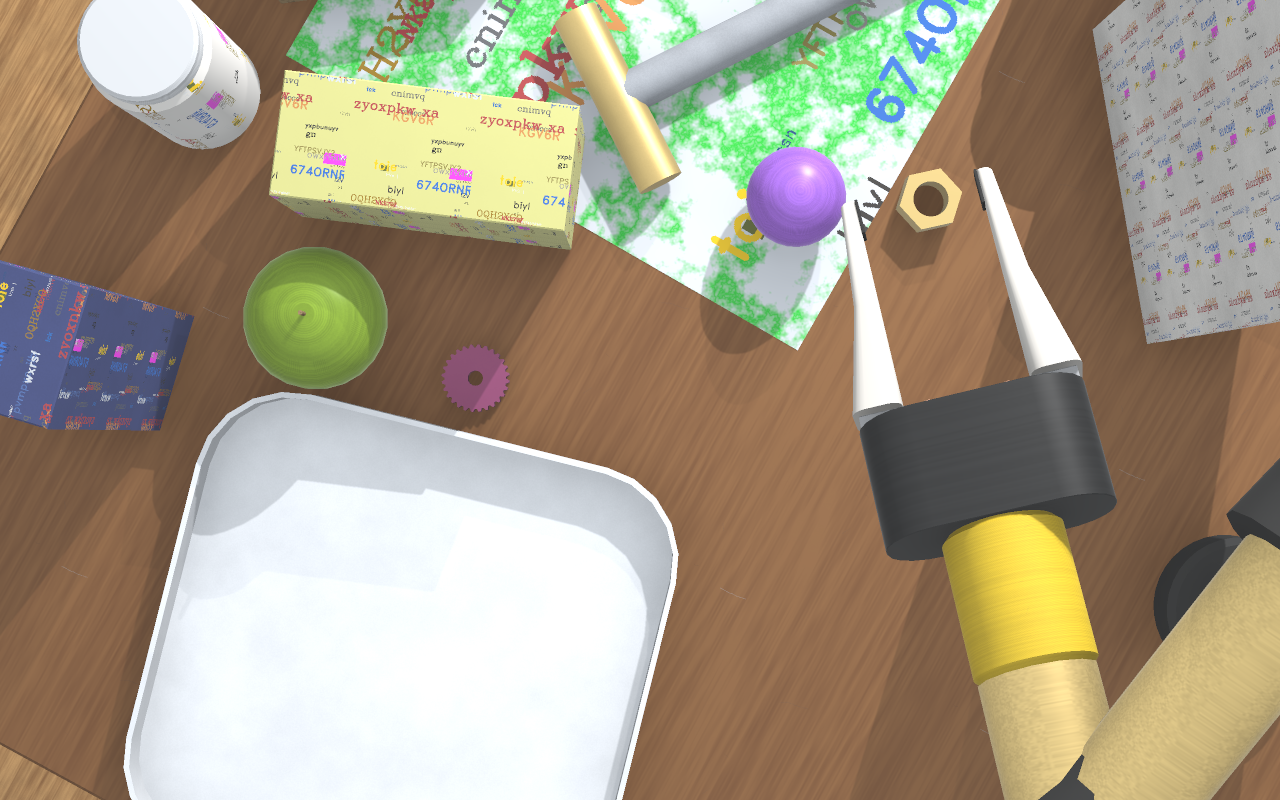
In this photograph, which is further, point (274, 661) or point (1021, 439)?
point (274, 661)

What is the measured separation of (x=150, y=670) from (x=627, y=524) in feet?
0.937

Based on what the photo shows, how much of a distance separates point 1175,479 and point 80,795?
135.8 cm

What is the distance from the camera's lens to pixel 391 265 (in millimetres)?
1067

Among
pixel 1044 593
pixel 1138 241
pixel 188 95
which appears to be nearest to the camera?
pixel 1044 593

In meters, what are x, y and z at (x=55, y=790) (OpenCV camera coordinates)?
(-0.637, 0.425, 1.983)

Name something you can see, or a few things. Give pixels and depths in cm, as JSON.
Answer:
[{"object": "nut", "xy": [943, 187], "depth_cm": 105.2}, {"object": "box", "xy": [84, 354], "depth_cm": 88.4}]

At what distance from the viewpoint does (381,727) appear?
1.058 meters

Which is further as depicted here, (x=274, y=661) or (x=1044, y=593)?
(x=274, y=661)

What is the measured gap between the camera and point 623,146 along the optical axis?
1.046m

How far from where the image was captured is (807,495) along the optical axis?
106.4cm

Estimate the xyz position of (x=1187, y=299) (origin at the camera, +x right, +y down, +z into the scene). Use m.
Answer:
(0.293, -0.054, 0.975)

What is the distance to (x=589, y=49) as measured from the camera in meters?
1.042

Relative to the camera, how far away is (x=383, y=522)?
1061mm

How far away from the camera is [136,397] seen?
3.265 feet

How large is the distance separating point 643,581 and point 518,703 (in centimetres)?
10.1

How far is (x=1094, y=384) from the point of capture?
1065mm

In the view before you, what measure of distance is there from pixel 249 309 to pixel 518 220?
162 mm
